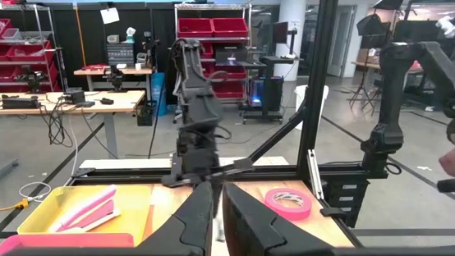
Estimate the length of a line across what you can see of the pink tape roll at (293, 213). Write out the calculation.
True span ≈ 11.6 cm
Edges: (264, 200), (310, 208)
Span in pixels = √((310 − 264)² + (208 − 200)²) = 47 px
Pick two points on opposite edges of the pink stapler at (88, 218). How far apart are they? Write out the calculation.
True span ≈ 6.6 cm
Edges: (80, 205), (94, 228)
Span in pixels = √((94 − 80)² + (228 − 205)²) = 27 px
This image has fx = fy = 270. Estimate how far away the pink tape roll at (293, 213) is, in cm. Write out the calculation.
Distance = focal length × true span / span in pixels = 270 × 11.6 / 47 = 66.6 cm
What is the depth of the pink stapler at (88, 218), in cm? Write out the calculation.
Distance = focal length × true span / span in pixels = 270 × 6.6 / 27 = 66.0 cm
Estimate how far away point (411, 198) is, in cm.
220.5
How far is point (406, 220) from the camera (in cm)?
194.4
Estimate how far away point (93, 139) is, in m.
3.418
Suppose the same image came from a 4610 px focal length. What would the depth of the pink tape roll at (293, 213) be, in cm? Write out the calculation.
Distance = focal length × true span / span in pixels = 4610 × 11.6 / 47 = 1137.8 cm
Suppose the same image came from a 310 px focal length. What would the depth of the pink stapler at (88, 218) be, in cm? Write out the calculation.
Distance = focal length × true span / span in pixels = 310 × 6.6 / 27 = 75.8 cm
